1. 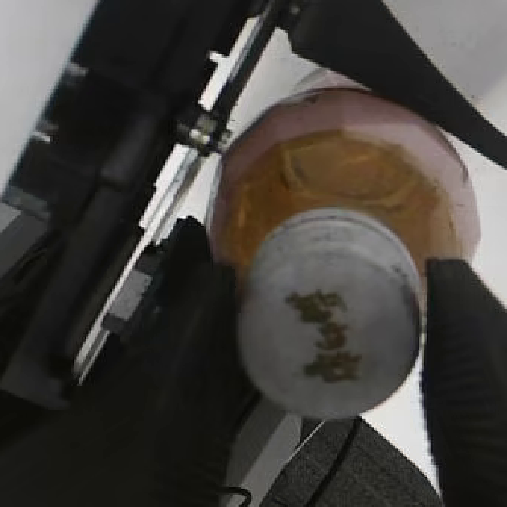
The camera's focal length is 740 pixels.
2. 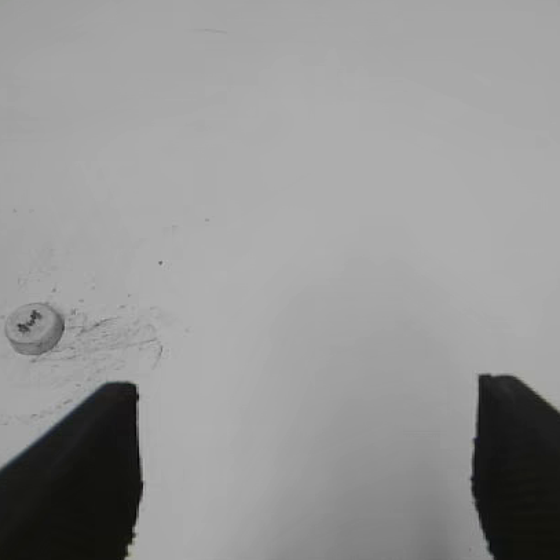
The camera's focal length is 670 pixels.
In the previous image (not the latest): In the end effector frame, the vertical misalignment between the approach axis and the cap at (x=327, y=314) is 0.007 m up.
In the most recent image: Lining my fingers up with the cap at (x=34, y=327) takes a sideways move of 0.152 m to the left.
